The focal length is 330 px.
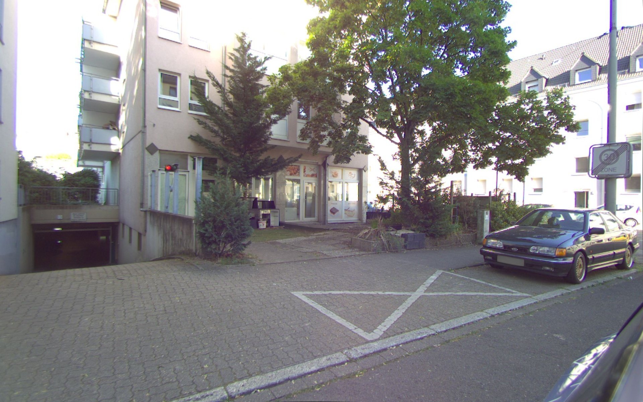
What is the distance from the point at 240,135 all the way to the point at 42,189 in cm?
1303

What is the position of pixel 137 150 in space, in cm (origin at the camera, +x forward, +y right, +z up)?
(1445, -781, 194)

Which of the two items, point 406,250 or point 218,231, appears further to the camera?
point 406,250

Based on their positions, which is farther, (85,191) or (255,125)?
(85,191)

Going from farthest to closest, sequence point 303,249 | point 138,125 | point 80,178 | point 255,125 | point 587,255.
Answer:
point 80,178, point 138,125, point 255,125, point 303,249, point 587,255

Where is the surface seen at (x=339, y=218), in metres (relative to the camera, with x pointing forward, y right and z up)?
(18.96, 1.24, -1.20)

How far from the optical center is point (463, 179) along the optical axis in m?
36.3

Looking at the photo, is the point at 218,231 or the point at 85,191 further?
the point at 85,191

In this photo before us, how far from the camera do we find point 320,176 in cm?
1805

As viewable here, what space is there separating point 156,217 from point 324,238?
18.6ft

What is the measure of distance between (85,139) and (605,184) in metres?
36.9

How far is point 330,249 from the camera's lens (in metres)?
8.76

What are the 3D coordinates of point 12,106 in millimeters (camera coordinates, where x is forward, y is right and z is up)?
(13192, -12069, 3475)

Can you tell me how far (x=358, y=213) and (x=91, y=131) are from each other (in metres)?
15.6

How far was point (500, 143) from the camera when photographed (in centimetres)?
1294

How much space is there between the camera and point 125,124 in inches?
684

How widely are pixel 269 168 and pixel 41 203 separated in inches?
552

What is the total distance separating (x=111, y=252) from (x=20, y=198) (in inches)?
305

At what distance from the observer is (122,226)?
1886 centimetres

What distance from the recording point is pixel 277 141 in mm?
15121

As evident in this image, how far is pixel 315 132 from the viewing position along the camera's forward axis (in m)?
13.4

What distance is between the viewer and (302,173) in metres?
17.5

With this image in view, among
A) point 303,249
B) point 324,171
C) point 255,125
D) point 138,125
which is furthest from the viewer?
point 324,171
